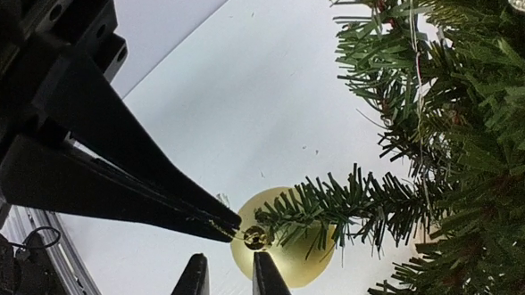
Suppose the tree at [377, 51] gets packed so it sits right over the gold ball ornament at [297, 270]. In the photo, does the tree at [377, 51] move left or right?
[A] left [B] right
A
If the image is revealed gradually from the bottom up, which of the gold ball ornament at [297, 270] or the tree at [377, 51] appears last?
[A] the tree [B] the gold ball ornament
A
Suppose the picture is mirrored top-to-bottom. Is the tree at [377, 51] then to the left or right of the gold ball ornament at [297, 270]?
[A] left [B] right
B
